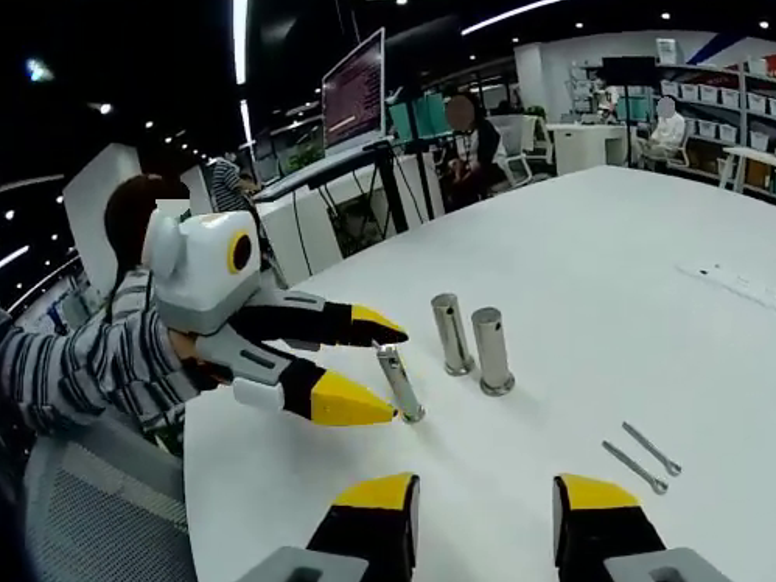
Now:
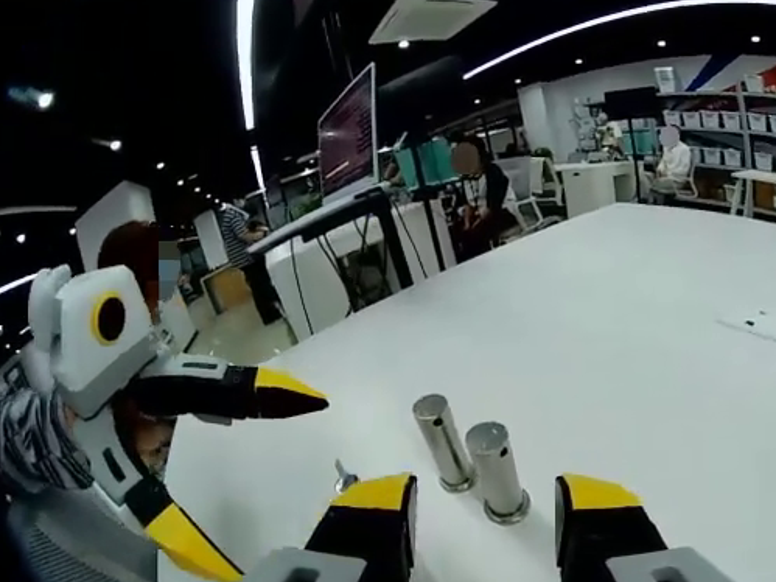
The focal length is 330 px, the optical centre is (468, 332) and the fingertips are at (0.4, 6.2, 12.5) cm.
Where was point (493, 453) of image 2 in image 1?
[490, 325]
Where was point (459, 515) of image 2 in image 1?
[459, 393]
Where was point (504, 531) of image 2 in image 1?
[495, 402]
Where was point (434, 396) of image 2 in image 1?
[447, 294]
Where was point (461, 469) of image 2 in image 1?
[462, 357]
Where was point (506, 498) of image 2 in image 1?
[496, 374]
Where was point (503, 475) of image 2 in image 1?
[496, 350]
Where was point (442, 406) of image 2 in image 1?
[453, 301]
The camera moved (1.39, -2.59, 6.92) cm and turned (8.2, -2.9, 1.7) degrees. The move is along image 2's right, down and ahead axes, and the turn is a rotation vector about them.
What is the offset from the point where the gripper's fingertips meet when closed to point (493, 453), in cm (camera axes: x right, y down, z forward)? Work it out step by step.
Same point in image 1: (490, 325)
Lens distortion: too large to triangulate
Depth ≈ 13.3 cm
Right of the camera ≈ 1.1 cm
Down from the camera ≈ 5.1 cm
Offset = (right, down, depth) − fingertips = (1.1, 5.1, 13.3) − (0.4, 6.2, 12.5) = (0.7, -1.1, 0.8) cm
Is that point where the fingertips would close? maybe
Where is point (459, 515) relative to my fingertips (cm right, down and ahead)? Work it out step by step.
Same point in image 1: (459, 393)
Lens distortion: too large to triangulate
Depth ≈ 17.1 cm
Right of the camera ≈ -0.5 cm
Down from the camera ≈ 10.7 cm
Offset = (right, down, depth) − fingertips = (-0.5, 10.7, 17.1) − (0.4, 6.2, 12.5) = (-0.9, 4.5, 4.6) cm
Is that point where the fingertips would close? no
